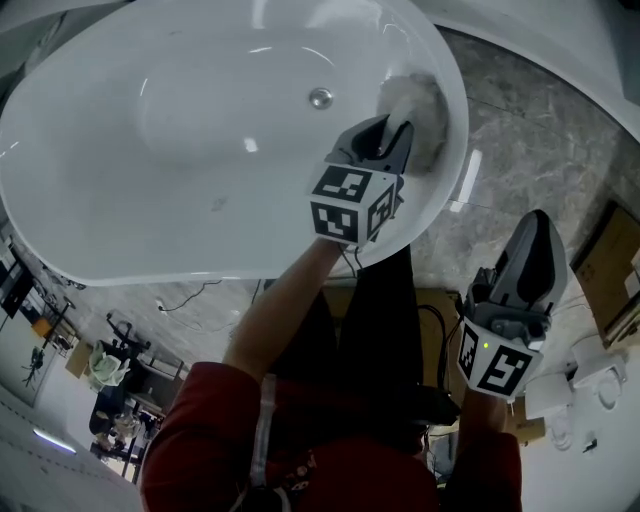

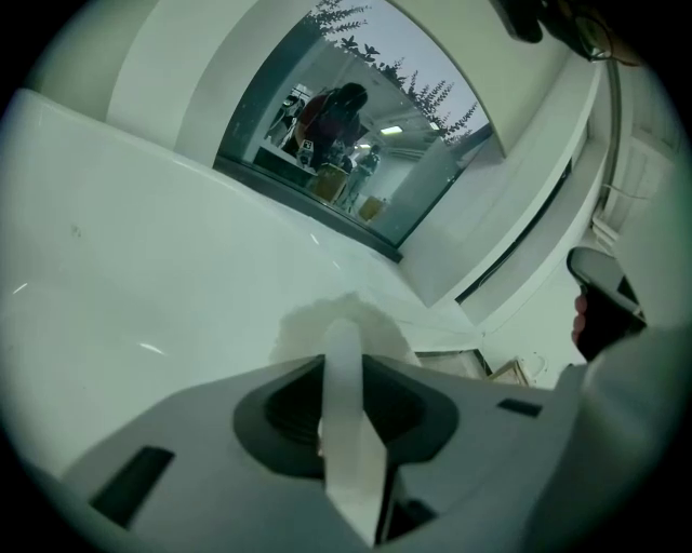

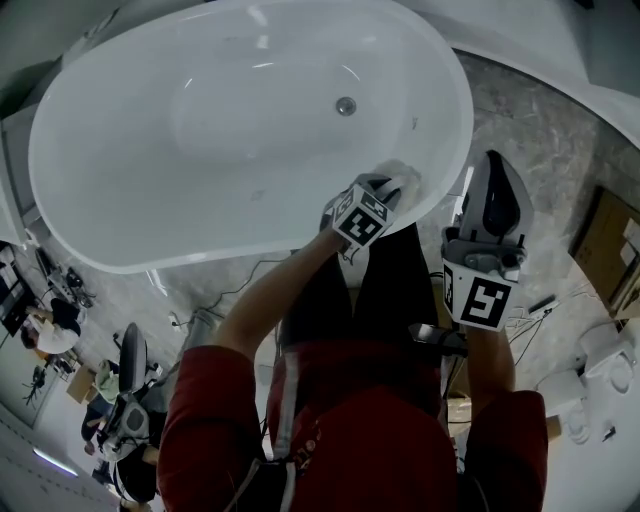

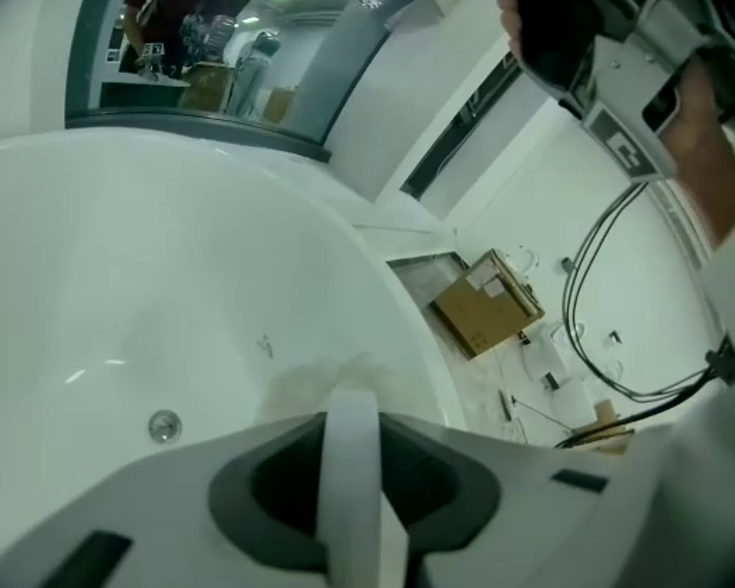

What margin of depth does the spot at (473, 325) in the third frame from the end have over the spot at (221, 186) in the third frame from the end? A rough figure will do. 859 millimetres.
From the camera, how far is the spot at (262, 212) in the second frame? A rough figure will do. 212 millimetres.
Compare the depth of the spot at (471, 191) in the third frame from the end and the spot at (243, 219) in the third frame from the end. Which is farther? The spot at (471, 191) in the third frame from the end.
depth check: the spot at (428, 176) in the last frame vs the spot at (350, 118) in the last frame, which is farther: The spot at (428, 176) in the last frame.
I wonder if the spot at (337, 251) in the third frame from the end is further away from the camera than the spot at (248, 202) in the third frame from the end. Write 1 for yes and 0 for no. 1
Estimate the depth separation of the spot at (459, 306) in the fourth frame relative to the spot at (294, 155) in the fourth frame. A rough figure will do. 586 millimetres.
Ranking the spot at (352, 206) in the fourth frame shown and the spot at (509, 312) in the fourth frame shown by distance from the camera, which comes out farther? The spot at (509, 312) in the fourth frame shown.
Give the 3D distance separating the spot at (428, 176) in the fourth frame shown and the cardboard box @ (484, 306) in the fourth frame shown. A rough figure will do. 920 millimetres.
